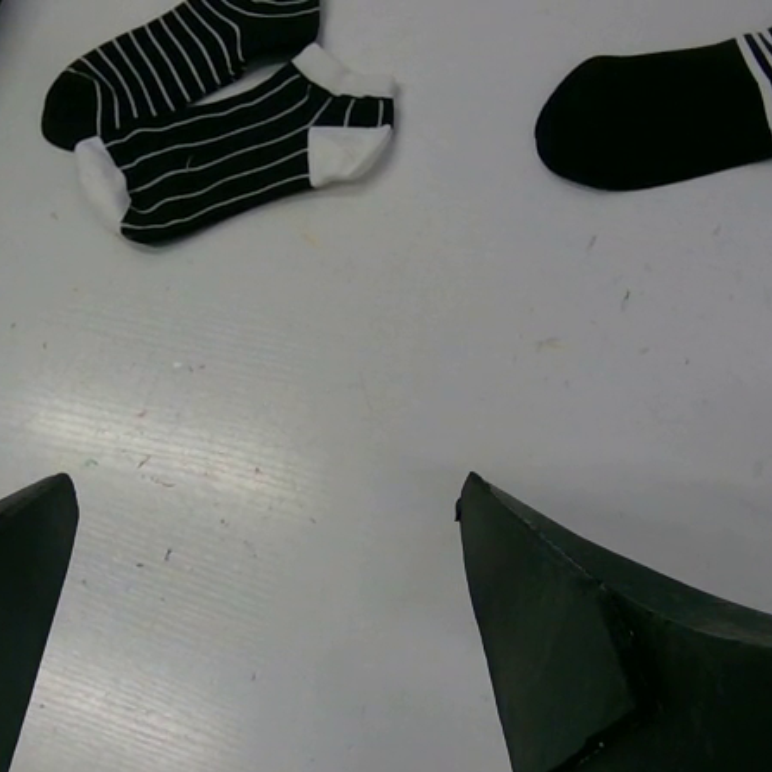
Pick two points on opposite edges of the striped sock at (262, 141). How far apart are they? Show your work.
Real size: about 19.1 cm
Endpoints: (97, 211), (393, 87)
Size in pixels = sqrt((393 - 97)^2 + (211 - 87)^2) = 321 px
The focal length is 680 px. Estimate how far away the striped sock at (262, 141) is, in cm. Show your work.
Depth = focal length * real size / size in pixels = 680 * 19.1 / 321 = 40.5 cm
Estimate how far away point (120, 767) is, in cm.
32.5
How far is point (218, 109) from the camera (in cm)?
41.7
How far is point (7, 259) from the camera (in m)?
0.420
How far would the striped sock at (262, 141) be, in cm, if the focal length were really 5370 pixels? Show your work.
Depth = focal length * real size / size in pixels = 5370 * 19.1 / 321 = 319.5 cm
